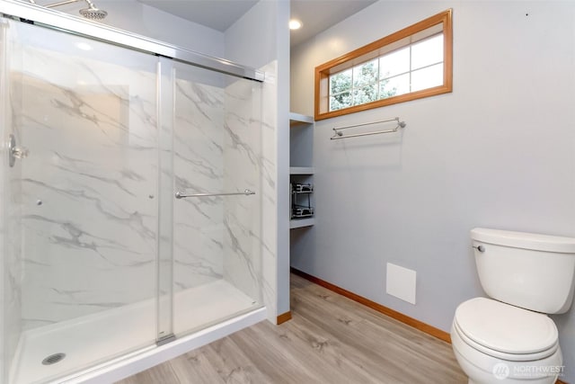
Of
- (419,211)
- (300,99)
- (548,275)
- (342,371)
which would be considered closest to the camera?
(548,275)

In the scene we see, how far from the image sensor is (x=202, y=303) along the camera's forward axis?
2.19 metres

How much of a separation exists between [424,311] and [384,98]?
1586mm

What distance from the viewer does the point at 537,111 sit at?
145 cm

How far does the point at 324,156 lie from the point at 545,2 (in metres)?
1.68

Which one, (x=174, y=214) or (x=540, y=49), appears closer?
(x=540, y=49)

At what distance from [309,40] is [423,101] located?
56.4 inches

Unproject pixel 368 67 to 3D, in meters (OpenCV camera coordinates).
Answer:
(0.69, -1.05, 2.36)

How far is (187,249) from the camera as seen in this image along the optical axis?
2.35m

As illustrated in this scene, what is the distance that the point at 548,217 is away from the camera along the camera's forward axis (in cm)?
143

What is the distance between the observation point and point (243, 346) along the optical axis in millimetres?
1786

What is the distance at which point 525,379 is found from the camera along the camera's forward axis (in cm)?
105

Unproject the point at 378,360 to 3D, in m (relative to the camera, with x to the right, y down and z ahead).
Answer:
(0.54, 0.99, 1.65)

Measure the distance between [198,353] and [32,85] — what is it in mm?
1988

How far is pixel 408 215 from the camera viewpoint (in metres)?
2.02

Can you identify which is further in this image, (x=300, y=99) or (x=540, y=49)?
(x=300, y=99)

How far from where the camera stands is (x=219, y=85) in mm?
2254

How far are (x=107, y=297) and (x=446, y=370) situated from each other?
235cm

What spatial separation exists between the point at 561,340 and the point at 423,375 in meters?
0.70

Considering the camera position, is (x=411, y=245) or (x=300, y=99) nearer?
(x=411, y=245)

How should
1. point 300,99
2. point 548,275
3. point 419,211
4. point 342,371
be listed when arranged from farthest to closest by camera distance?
1. point 300,99
2. point 419,211
3. point 342,371
4. point 548,275

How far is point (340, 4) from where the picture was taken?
7.29 ft

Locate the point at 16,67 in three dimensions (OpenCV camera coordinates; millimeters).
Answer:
(-1547, -708, 1597)
